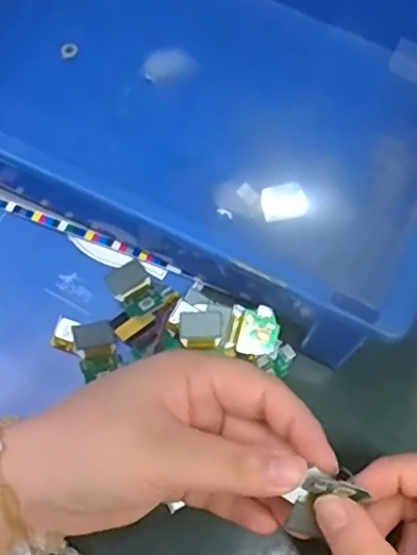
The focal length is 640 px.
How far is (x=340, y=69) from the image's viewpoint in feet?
1.36

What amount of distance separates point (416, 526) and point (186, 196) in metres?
0.20

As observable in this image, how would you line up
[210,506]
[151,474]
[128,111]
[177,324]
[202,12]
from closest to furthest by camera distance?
[151,474], [210,506], [177,324], [128,111], [202,12]

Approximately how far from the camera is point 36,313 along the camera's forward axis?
0.34m

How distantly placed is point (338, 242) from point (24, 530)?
0.21m

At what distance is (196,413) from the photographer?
0.26 m

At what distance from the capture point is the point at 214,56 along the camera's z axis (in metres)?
0.41

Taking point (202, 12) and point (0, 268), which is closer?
point (0, 268)

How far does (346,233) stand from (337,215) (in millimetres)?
12

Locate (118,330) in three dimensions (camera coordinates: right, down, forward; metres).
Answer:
(-0.047, 0.029, 0.338)

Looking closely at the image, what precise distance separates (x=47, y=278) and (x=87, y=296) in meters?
0.02

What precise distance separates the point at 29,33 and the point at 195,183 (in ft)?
0.44

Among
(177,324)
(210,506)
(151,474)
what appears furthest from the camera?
(177,324)

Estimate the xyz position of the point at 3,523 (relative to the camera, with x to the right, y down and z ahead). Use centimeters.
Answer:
(-8.3, 9.9, 24.5)

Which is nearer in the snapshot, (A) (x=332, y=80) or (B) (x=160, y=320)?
(B) (x=160, y=320)

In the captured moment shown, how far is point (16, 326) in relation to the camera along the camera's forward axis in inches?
13.43

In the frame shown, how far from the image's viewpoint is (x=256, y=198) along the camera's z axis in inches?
14.26

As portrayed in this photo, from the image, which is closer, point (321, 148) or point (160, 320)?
point (160, 320)

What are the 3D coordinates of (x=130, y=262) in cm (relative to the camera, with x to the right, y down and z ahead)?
(-4.3, -0.7, 35.4)

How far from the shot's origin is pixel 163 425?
0.777 ft

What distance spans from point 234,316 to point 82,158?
0.12 metres

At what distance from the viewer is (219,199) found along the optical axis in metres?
0.36

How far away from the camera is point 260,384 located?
25.9cm
